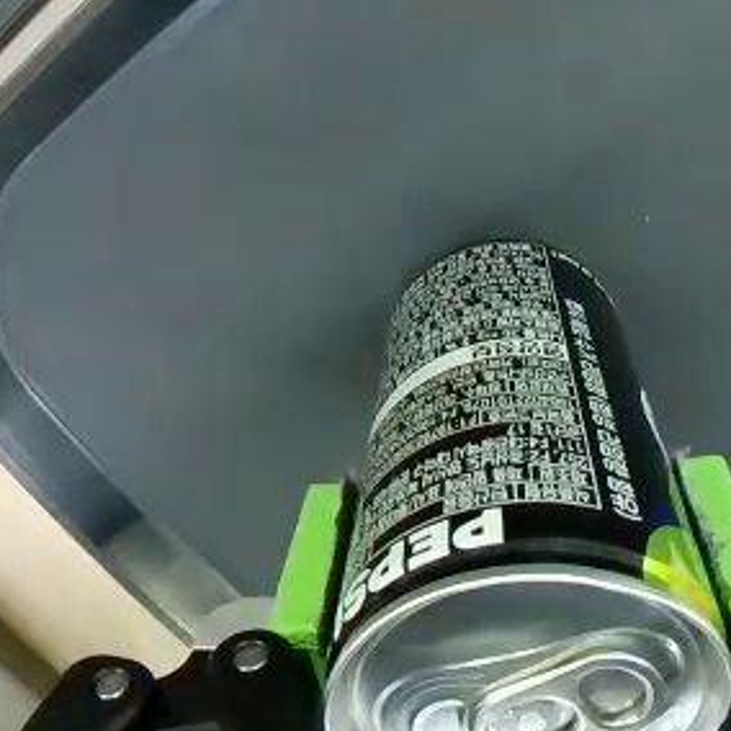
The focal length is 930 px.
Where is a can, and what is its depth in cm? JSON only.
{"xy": [531, 665], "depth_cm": 9.8}
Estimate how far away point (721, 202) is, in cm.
20.4
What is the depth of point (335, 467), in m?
0.228
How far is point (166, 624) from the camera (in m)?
0.238
